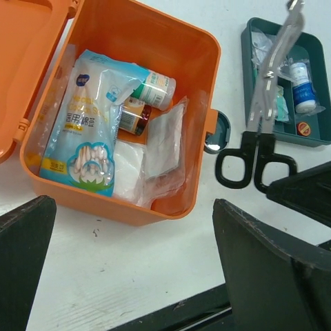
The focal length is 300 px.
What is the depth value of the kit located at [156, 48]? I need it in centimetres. 37.5 centimetres
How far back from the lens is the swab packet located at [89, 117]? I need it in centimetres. 33.4 centimetres
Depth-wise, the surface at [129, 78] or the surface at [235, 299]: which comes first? The surface at [235, 299]
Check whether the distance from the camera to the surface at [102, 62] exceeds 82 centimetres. No
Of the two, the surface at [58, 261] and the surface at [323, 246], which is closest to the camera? The surface at [58, 261]
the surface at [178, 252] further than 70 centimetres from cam No
